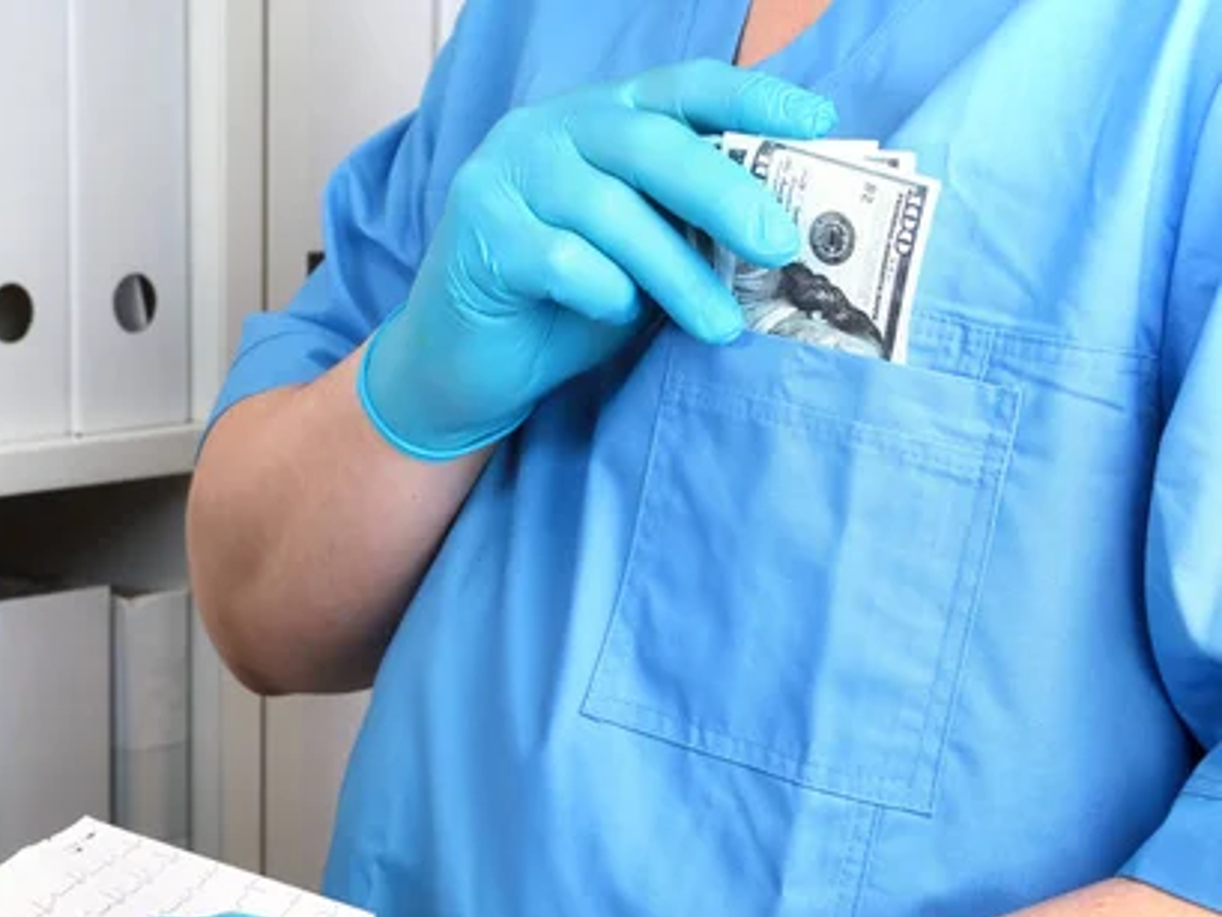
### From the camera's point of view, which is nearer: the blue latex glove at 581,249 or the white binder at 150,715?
The blue latex glove, I think.

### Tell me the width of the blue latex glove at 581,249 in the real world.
Around 0.10 meters, I'd say.

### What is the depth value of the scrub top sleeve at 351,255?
1.42 meters, roughly.

